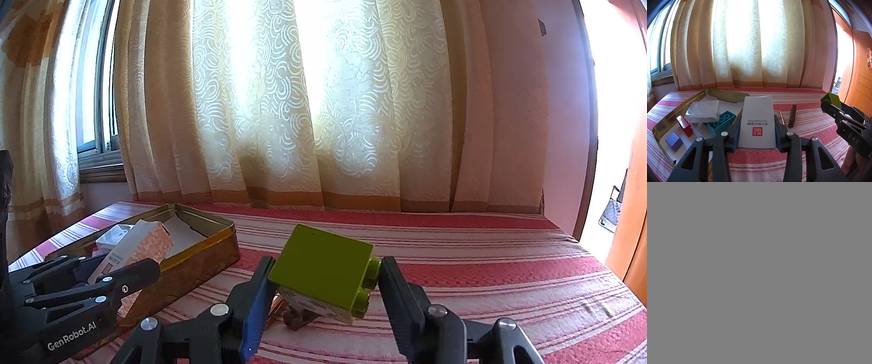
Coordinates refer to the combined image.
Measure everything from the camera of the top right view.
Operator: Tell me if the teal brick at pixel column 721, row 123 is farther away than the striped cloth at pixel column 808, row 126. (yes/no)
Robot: No
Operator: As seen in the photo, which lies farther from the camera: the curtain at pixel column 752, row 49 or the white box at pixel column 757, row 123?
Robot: The curtain, by depth.
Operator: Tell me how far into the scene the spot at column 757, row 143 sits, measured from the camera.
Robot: It's 3.2 inches away.
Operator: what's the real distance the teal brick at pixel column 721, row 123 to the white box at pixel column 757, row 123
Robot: It's about 4.1 inches.
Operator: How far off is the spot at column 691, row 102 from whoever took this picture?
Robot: 9.2 inches.
